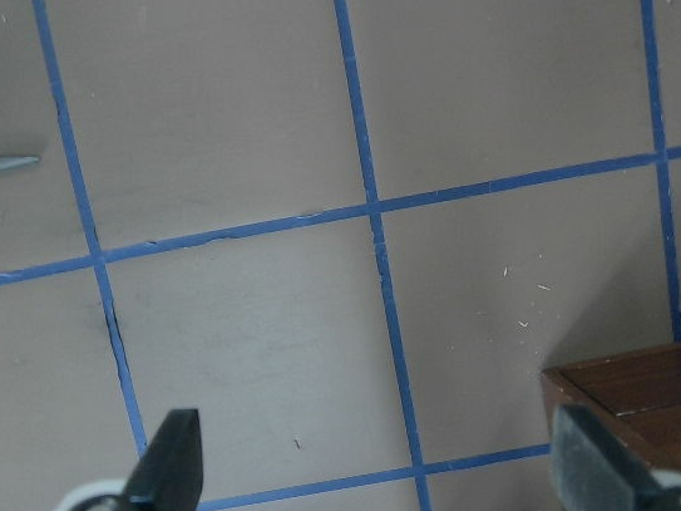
> Tell me if pixel <558, 210> is beyond 300 millimetres from the camera.
yes
> Has pixel <640, 176> got more than 360 millimetres of space between it and the camera?
yes
> What's the as-the-crow-flies distance from pixel <129, 240> to pixel <615, 48>? (Unit: mm)
429 millimetres
> Order pixel <559, 491> and pixel <615, 48> by distance to the camera: which is closest?
pixel <559, 491>
> How far is pixel <129, 240> from where the picture was taken? (Unit: mm)
496 millimetres
> What's the distance to pixel <469, 101> from the camera position? (Unit: mm)
482 millimetres
> How far from the camera would you say pixel <292, 96> is? (Unit: mm)
482 millimetres
